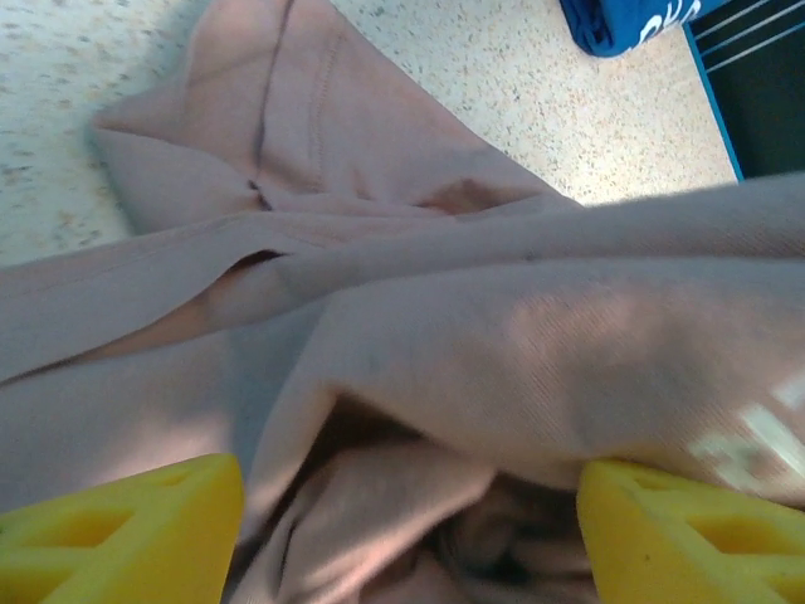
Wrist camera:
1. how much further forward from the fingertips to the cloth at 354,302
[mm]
29 millimetres.
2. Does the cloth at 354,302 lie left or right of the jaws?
Left.
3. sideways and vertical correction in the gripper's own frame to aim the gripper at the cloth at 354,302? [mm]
Left 13 millimetres / up 23 millimetres.
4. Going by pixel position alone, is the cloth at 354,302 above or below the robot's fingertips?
Above.
